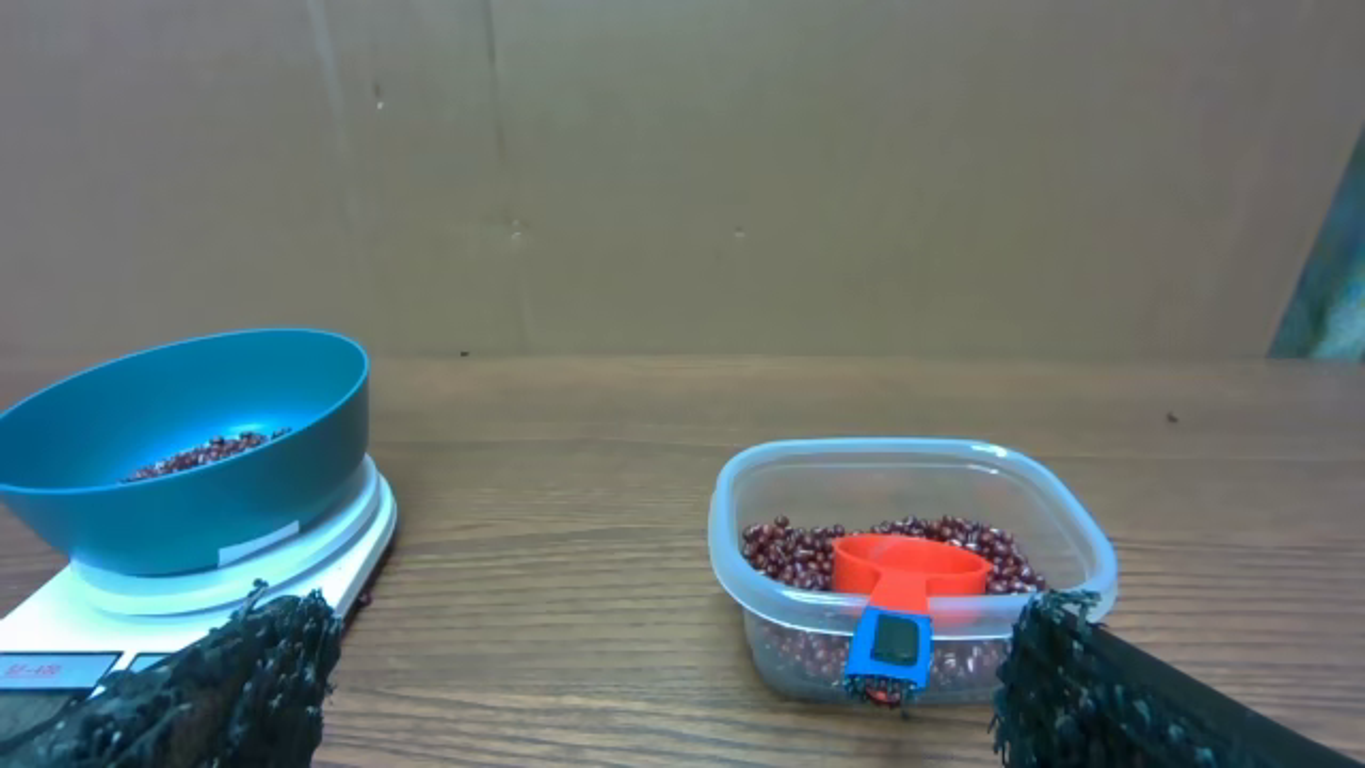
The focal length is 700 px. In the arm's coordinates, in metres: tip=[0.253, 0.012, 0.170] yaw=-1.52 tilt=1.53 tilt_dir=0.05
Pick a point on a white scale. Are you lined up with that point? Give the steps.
White scale: pixel (101, 621)
Going straight down, the gripper lands: below the image
Offset right in the image: about -0.268 m
Offset up in the image: about 0.162 m
Image right, in the arm's axes = (cos(yaw), sin(yaw)) = (cos(-1.52), sin(-1.52)) = (0.051, -0.999)
Image up, in the arm's axes = (-sin(yaw), cos(yaw)) = (0.999, 0.051)
Move = offset right * image right + offset up * image up = -0.268 * (0.051, -0.999) + 0.162 * (0.999, 0.051) = (0.148, 0.276) m
Goal = tip + move = (0.253, 0.012) + (0.148, 0.276) = (0.401, 0.288) m
Distance to move = sqrt(0.148^2 + 0.276^2) = 0.313 m
Lined up (within 0.02 m)? 0.313 >= 0.02, so no
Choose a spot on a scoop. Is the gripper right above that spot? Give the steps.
Scoop: pixel (888, 574)
Going straight down, the gripper lands: below the image
Offset right in the image: about 0.077 m
Offset up in the image: about 0.130 m
Image right, in the arm's axes = (cos(yaw), sin(yaw)) = (cos(-1.52), sin(-1.52)) = (0.051, -0.999)
Image up, in the arm's axes = (-sin(yaw), cos(yaw)) = (0.999, 0.051)
Move = offset right * image right + offset up * image up = 0.077 * (0.051, -0.999) + 0.130 * (0.999, 0.051) = (0.134, -0.070) m
Goal = tip + move = (0.253, 0.012) + (0.134, -0.070) = (0.387, -0.058) m
Distance to move = sqrt(0.134^2 + (-0.070)^2) = 0.151 m
Lined up (within 0.02 m)? 0.151 >= 0.02, so no
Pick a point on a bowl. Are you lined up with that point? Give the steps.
Bowl: pixel (205, 387)
Going straight down, the gripper lands: below the image
Offset right in the image: about -0.284 m
Offset up in the image: about 0.295 m
Image right, in the arm's axes = (cos(yaw), sin(yaw)) = (cos(-1.52), sin(-1.52)) = (0.051, -0.999)
Image up, in the arm's axes = (-sin(yaw), cos(yaw)) = (0.999, 0.051)
Move = offset right * image right + offset up * image up = -0.284 * (0.051, -0.999) + 0.295 * (0.999, 0.051) = (0.280, 0.299) m
Goal = tip + move = (0.253, 0.012) + (0.280, 0.299) = (0.533, 0.311) m
Distance to move = sqrt(0.280^2 + 0.299^2) = 0.410 m
Lined up (within 0.02 m)? 0.410 >= 0.02, so no
